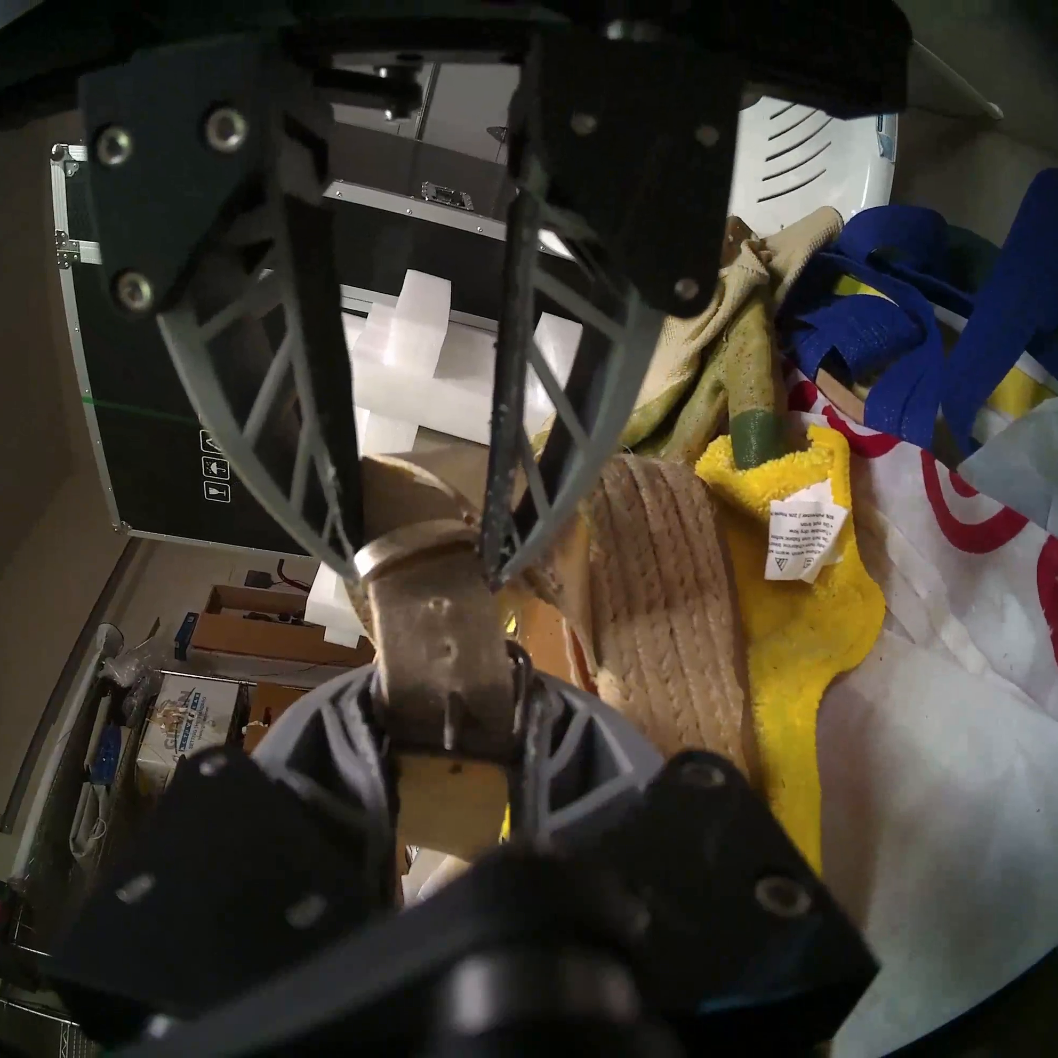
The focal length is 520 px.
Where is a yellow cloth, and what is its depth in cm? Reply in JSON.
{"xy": [807, 633], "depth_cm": 14.6}
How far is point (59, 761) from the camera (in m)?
1.758
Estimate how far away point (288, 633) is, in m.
2.888
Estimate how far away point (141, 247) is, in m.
0.065
